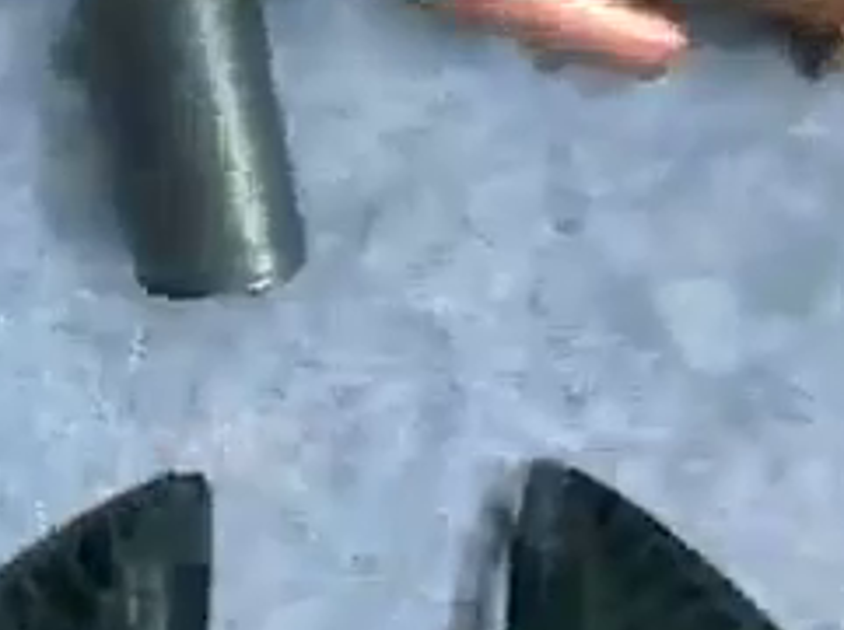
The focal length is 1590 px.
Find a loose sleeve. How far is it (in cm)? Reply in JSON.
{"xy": [190, 113], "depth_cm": 16.8}
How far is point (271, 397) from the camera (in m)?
0.187
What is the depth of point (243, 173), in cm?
17.1
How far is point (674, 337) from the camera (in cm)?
19.0
